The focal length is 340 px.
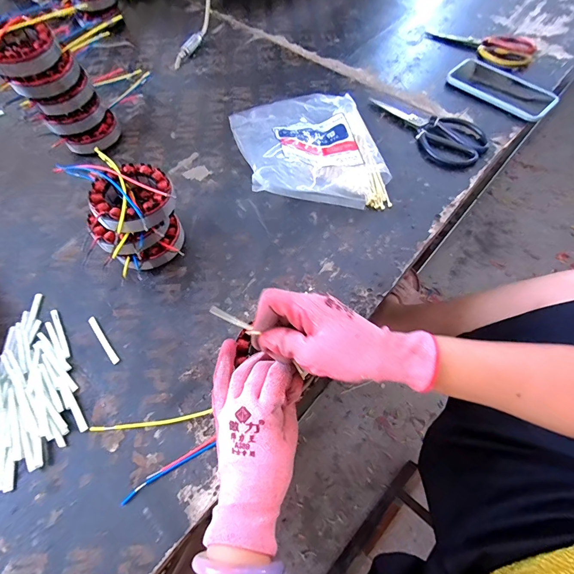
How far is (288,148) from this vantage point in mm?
466

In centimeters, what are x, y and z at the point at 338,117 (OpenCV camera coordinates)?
(8.0, -26.5, 53.2)

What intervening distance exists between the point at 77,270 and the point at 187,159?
0.757ft

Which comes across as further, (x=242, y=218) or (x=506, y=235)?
(x=506, y=235)

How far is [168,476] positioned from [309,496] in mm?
593

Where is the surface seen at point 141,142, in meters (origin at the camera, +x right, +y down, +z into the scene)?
(-0.233, -0.231, 0.547)

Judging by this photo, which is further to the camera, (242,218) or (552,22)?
(552,22)

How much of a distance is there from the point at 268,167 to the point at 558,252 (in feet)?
3.549

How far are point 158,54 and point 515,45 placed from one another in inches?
26.65

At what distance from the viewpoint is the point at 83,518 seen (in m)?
0.305

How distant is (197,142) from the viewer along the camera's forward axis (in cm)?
54.6

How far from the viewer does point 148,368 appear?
37.1 centimetres

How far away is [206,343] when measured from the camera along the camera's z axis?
1.260 ft

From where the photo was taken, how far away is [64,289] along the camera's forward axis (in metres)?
0.416

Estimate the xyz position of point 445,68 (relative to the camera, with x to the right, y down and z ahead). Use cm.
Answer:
(28.5, -39.3, 61.2)

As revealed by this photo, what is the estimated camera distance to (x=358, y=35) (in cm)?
68.1

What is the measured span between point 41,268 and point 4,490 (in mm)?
250

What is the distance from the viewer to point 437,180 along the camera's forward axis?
48.8cm

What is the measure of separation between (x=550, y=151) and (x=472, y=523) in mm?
1366

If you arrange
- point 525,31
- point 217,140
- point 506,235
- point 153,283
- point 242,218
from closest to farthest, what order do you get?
point 153,283, point 242,218, point 217,140, point 525,31, point 506,235

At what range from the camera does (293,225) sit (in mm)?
460

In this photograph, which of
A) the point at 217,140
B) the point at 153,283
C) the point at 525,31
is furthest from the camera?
the point at 525,31
